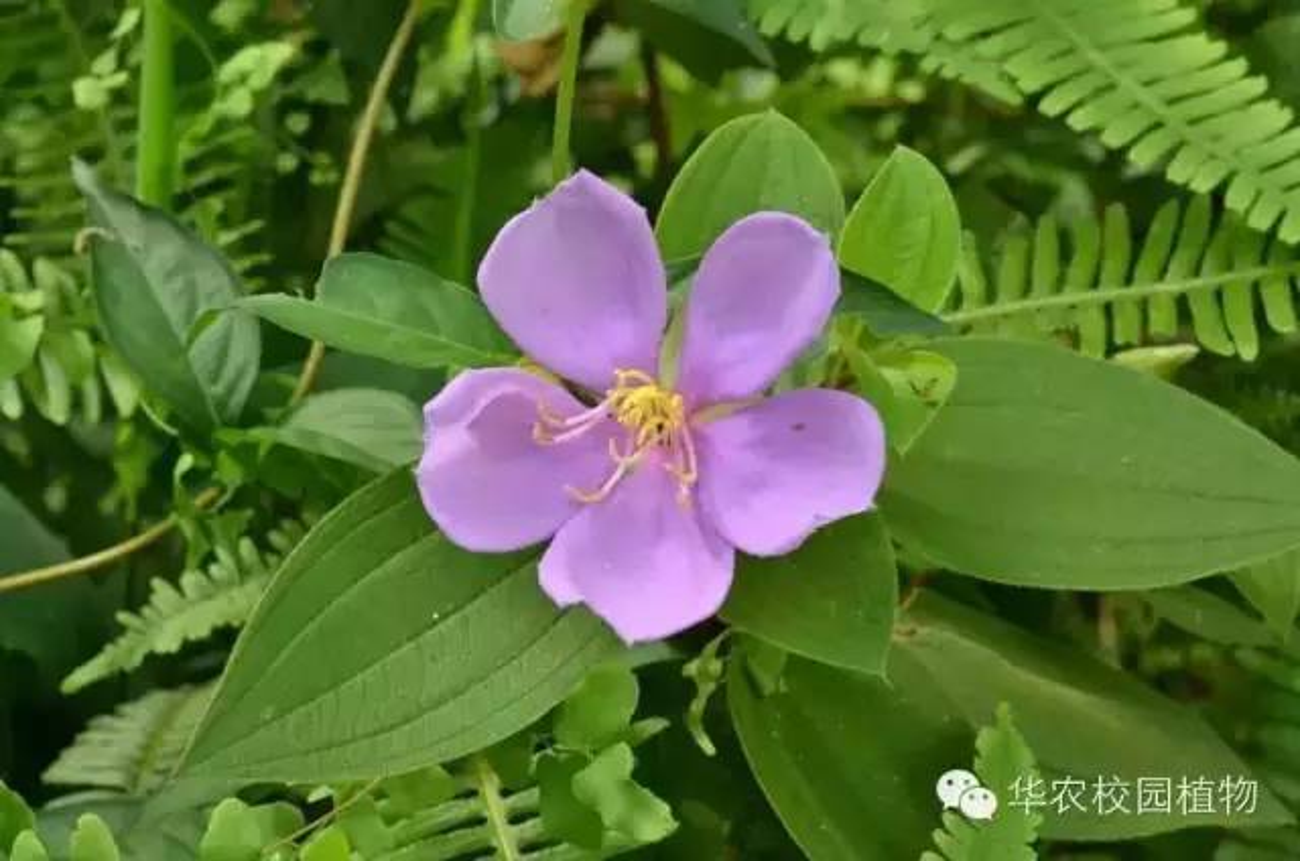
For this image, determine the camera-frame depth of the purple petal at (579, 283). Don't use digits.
Three hundred thirty-three millimetres
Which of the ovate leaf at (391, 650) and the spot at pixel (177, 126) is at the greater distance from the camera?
The spot at pixel (177, 126)
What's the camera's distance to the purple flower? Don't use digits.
Three hundred forty-two millimetres
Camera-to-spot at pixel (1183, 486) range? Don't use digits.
Three hundred forty-five millimetres
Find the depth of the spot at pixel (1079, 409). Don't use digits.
Three hundred forty-nine millimetres
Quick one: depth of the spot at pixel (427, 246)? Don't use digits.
Four hundred fifty-four millimetres
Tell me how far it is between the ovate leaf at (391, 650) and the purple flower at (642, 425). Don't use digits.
Forty-three millimetres
